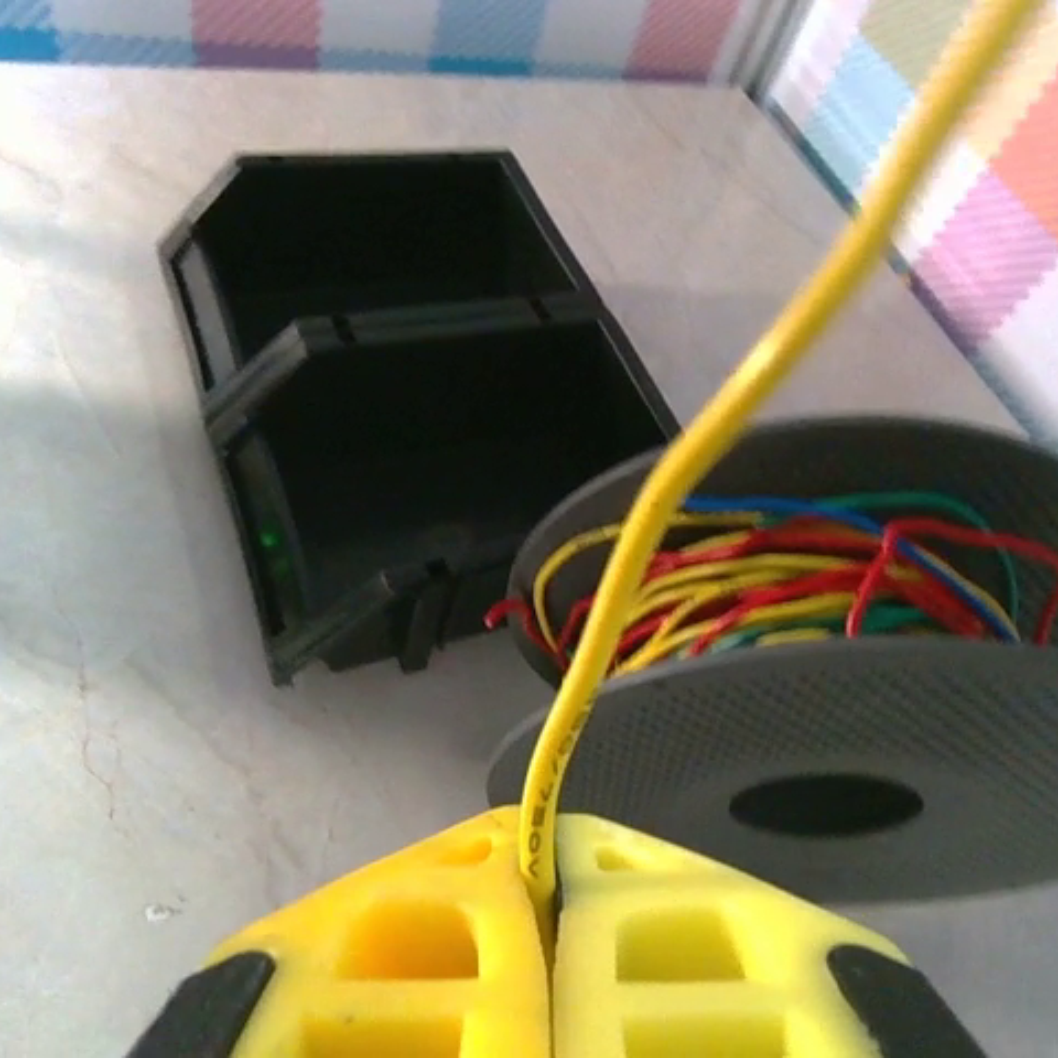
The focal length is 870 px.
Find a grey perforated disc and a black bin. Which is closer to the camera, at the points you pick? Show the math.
Grey perforated disc: pixel (944, 765), depth: about 21.8 cm
Black bin: pixel (415, 369), depth: about 36.9 cm
Compare the depths: 21.8 < 36.9
Closer: grey perforated disc
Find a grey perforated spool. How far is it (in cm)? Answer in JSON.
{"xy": [1032, 494], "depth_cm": 22.4}
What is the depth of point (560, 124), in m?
0.632
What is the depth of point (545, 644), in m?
0.299
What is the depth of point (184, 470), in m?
0.386
